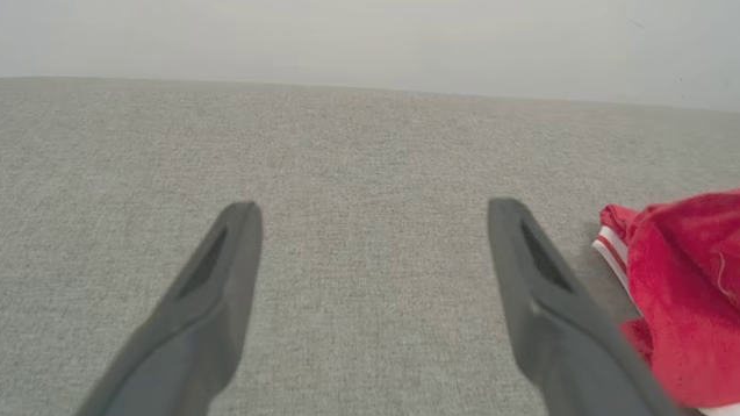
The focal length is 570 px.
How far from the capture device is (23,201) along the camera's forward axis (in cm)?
29.3

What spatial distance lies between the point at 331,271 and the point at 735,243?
162 mm

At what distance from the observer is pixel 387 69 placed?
596mm

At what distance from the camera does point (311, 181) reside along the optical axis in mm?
303

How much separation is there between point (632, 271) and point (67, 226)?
0.254m

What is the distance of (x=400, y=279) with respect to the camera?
0.838ft

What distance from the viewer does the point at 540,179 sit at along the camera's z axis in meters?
0.309

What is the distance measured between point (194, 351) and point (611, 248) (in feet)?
0.748

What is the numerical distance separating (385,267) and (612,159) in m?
0.157

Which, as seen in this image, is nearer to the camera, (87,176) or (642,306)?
(642,306)

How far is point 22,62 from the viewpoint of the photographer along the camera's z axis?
0.565 m

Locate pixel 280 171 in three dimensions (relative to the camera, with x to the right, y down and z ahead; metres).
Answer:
(-0.048, -0.020, 0.309)

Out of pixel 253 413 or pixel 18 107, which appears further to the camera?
pixel 18 107

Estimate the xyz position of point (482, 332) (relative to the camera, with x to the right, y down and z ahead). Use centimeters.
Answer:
(4.6, 5.0, 23.9)

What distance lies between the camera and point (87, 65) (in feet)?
1.873

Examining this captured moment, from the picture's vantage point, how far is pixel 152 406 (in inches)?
2.76

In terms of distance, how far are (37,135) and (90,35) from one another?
26.1 centimetres

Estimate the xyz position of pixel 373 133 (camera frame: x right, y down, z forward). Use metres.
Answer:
(0.002, -0.045, 0.339)

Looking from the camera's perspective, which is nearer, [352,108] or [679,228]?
[679,228]

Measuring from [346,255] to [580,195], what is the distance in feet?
0.423

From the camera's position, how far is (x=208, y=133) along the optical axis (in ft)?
1.113
